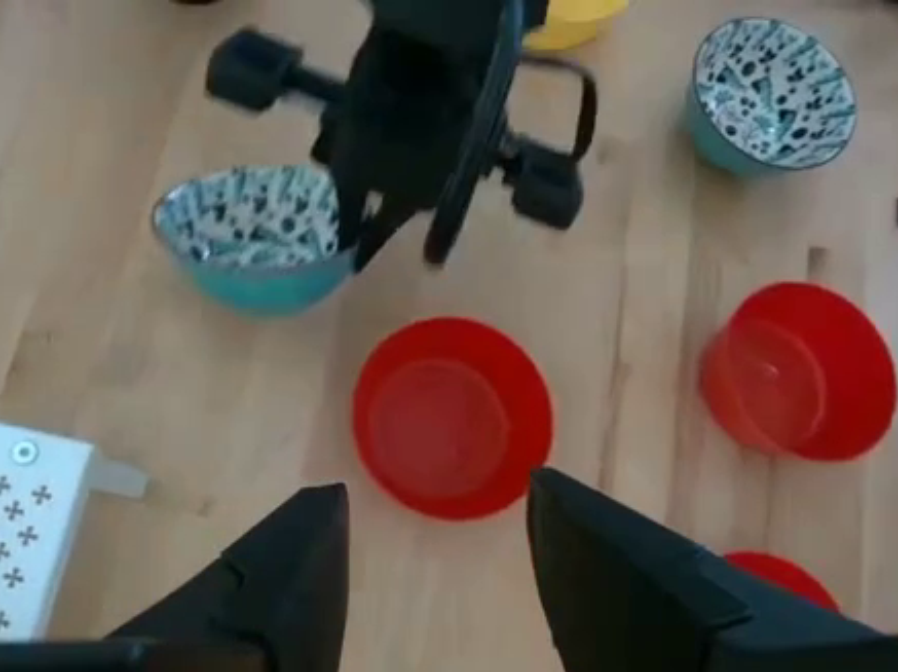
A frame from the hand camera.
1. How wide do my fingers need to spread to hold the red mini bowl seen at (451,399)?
12 centimetres.
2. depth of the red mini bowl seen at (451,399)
44 centimetres.
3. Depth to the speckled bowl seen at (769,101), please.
51 centimetres.
